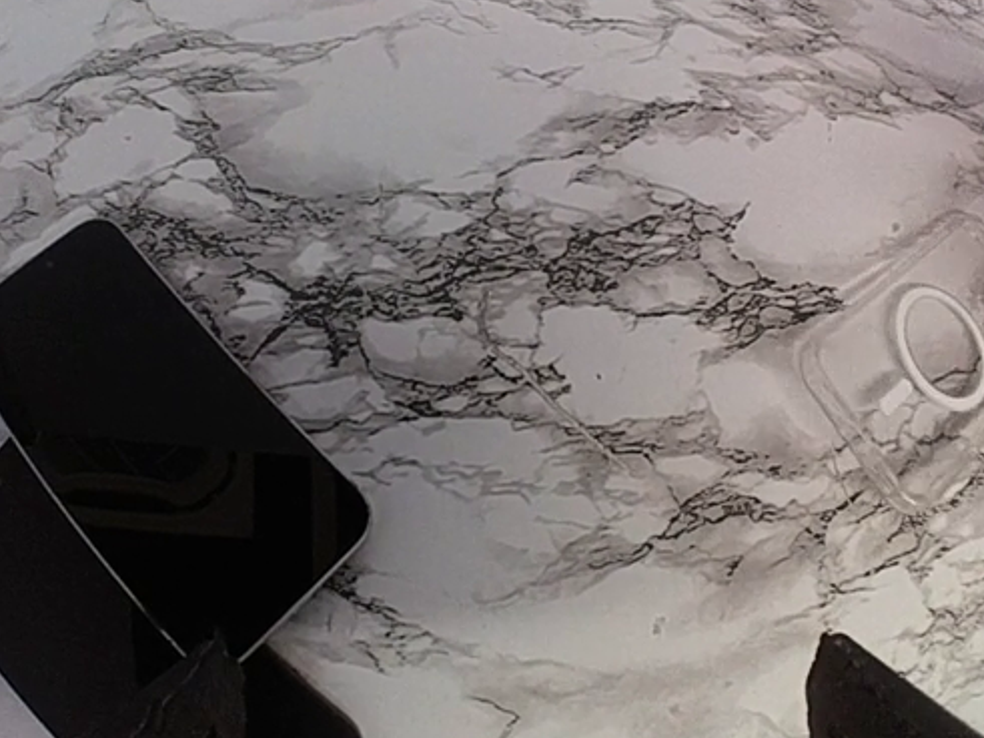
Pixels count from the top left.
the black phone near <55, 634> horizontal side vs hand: left
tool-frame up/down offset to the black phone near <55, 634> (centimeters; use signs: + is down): 6
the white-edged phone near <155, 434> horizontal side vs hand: left
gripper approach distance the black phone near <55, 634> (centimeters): 4
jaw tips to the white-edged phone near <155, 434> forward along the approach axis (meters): 0.09
